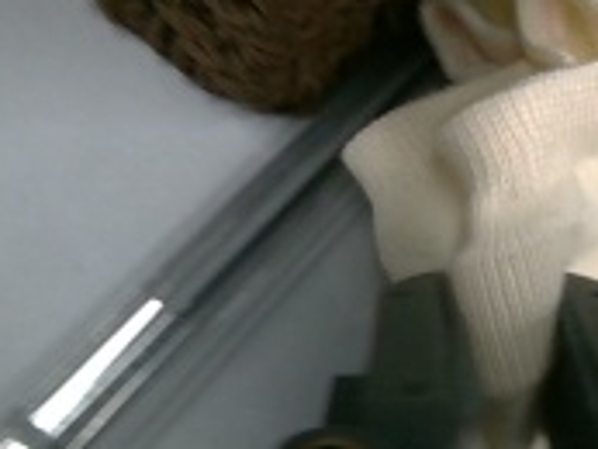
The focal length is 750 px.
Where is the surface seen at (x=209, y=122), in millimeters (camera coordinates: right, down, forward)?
(-14, -16, 126)

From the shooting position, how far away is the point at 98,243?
11.6 centimetres

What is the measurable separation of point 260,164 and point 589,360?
2.58 inches

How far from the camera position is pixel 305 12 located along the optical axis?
0.100 meters

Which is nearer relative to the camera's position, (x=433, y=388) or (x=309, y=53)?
(x=433, y=388)

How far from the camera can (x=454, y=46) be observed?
0.115 metres

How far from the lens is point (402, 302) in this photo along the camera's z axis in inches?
3.43

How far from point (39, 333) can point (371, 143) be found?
0.053m

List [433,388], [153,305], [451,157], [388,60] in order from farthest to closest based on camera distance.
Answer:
[388,60] → [153,305] → [451,157] → [433,388]

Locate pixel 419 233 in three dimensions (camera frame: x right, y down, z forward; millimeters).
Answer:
(16, 1, 98)

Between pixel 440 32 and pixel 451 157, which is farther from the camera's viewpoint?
pixel 440 32

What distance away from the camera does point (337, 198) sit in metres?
0.125

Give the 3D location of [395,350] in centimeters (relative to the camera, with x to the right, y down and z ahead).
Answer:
(1.0, 1.3, 7.7)

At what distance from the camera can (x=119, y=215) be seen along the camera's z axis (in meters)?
0.118

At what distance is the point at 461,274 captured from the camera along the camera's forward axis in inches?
3.48

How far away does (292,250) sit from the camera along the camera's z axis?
0.120 metres

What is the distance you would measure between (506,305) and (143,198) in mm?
60

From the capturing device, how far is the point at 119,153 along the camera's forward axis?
0.122 metres

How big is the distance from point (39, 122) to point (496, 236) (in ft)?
0.236

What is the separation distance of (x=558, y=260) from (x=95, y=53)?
0.261 ft

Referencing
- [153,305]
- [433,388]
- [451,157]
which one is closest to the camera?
[433,388]

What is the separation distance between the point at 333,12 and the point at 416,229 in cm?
3.5
